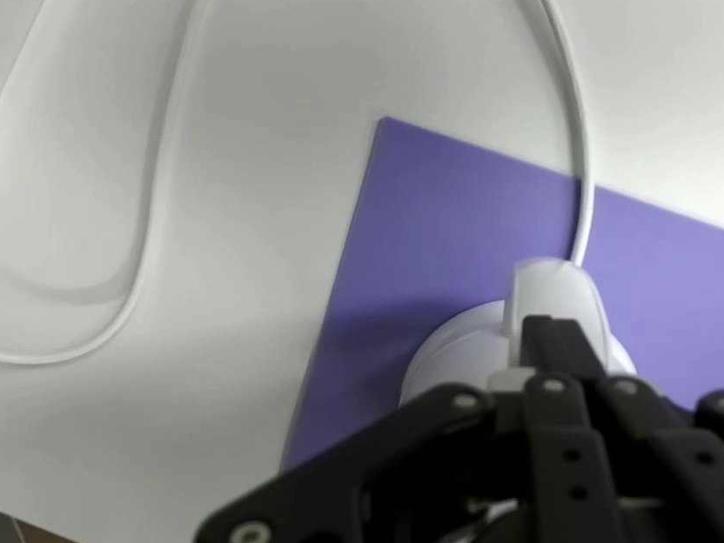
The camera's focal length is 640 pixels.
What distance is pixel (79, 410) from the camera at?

41.5 centimetres

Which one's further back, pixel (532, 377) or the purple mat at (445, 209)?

The purple mat at (445, 209)

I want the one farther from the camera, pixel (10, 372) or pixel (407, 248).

Pixel (10, 372)

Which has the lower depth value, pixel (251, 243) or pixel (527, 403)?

Pixel (527, 403)

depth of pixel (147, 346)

39.2 centimetres

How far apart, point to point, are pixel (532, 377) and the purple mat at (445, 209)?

20.9 centimetres

